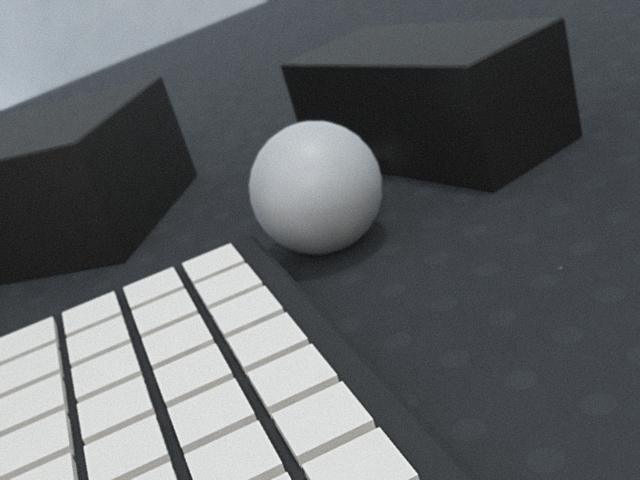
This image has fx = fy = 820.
How much more remote from the camera is the box located at x=87, y=179 than the ball located at x=315, y=187 in cm? No need to be exact. Number only.
5
How far into the scene is point x=34, y=327, counting from the camera in cm? No need to be exact. Number only.
24
Please give distance of point x=68, y=70 from the block located at x=446, y=97. [cm] No need to be exact. Number only.
452
Camera-to-block located at x=446, y=97 range in cm? No need to be exact. Number only.
27
Calculate the distance from point x=302, y=154 to the ball located at x=315, y=187. [cm] No need to be exact. Number only.
1
depth from camera for point x=327, y=236
[cm] No need to be exact. Number only.
25
Work out how much farther point x=302, y=154 lies from the camera than point x=519, y=352 does. [cm] No need to be exact. Number only.
5
Next: point x=68, y=70 or point x=398, y=186, which is closer to the camera?
point x=398, y=186
